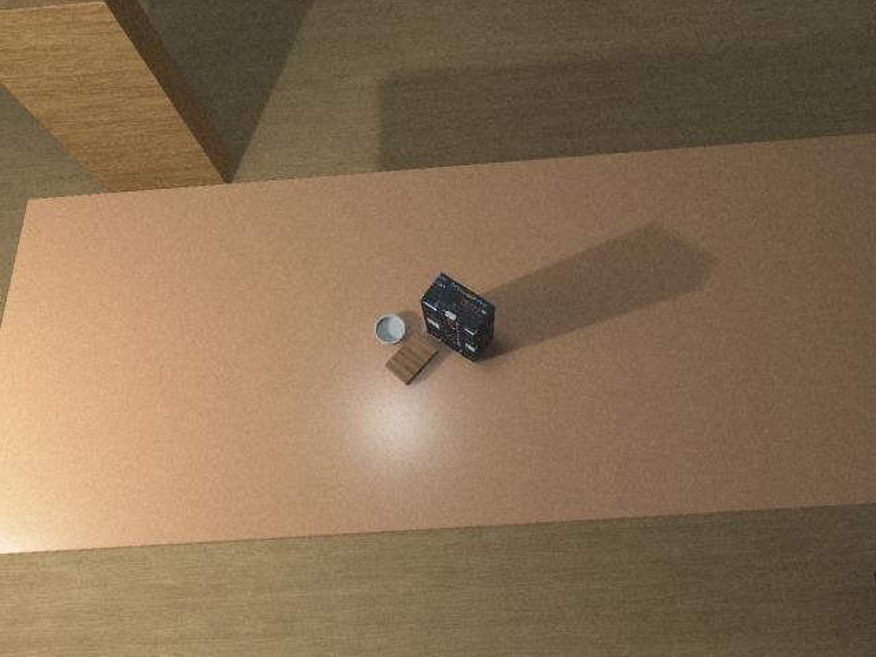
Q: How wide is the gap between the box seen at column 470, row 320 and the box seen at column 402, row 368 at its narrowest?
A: about 1.5 centimetres
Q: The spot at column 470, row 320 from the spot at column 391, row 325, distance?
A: about 20.9 centimetres
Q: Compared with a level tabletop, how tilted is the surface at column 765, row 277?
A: about 0 deg
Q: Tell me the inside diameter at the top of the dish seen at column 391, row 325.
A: about 5.0 centimetres
